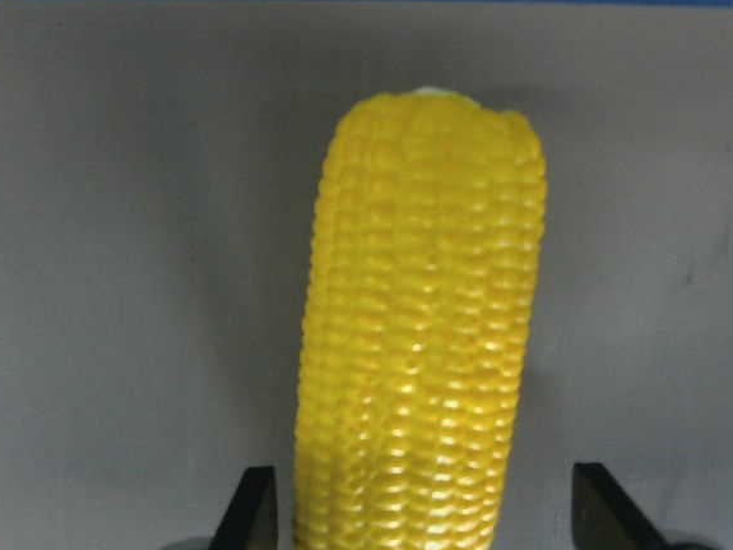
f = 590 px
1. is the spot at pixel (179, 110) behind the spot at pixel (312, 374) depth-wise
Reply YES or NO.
YES.
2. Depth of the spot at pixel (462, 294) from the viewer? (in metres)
0.117 m.
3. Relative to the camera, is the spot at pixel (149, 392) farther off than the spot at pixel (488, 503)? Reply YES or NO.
YES.
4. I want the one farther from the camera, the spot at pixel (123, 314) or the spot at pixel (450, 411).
The spot at pixel (123, 314).
